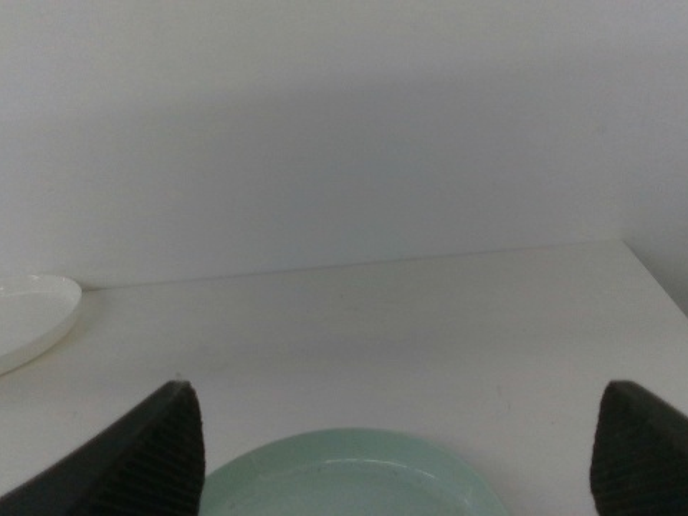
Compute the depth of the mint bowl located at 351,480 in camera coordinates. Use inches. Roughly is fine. The camera sees the mint bowl located at 351,480 at a depth of 15 inches.
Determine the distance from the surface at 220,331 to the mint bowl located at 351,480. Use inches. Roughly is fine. The vector from the surface at 220,331 to the mint bowl located at 351,480 has a length of 9 inches.
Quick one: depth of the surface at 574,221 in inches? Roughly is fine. The camera sees the surface at 574,221 at a depth of 25 inches.
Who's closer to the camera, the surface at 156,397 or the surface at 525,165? Between the surface at 156,397 and the surface at 525,165, the one more in the foreground is the surface at 156,397.
